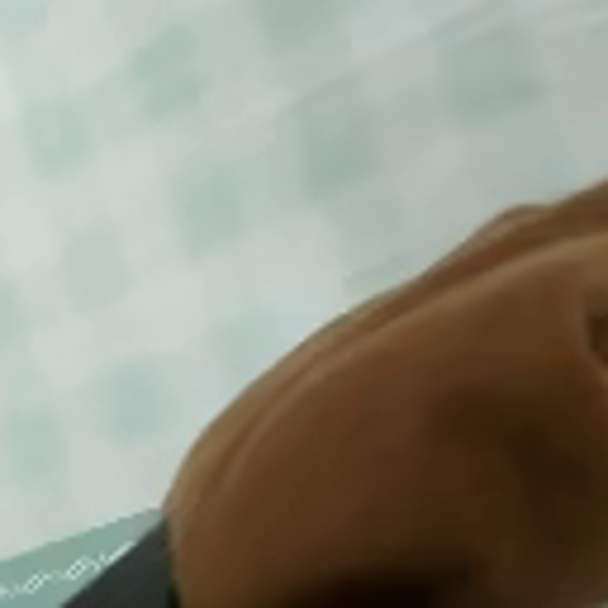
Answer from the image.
Query: Find the depth of the spot at pixel x=26, y=239. Reply in plain English.
Result: The distance between the lens and the spot at pixel x=26, y=239 is 64.2 centimeters.
Query: What's the distance to the spot at pixel x=201, y=387 from the camera position? Reply in plain English.
Result: The spot at pixel x=201, y=387 sits 59.8 centimeters from the camera.
Query: Is the spot at pixel x=140, y=159 at less than 30 centimeters from the camera? True or false?
Result: false
Query: Along the viewing direction, how far away is the spot at pixel x=163, y=64? Reply in plain English.
Result: The distance from the camera to the spot at pixel x=163, y=64 is 60.0 centimeters.
